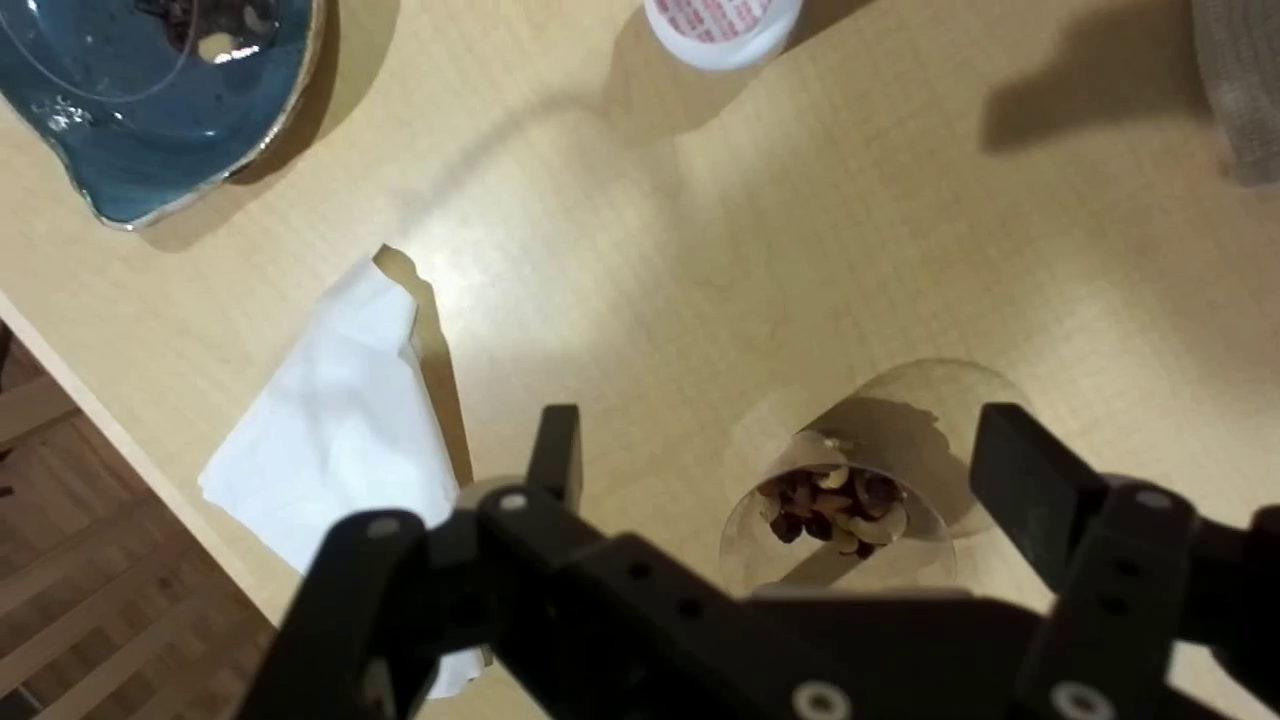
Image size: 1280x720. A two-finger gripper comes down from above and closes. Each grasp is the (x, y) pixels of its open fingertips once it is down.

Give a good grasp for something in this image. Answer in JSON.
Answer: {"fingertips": [[739, 484], [926, 479]]}

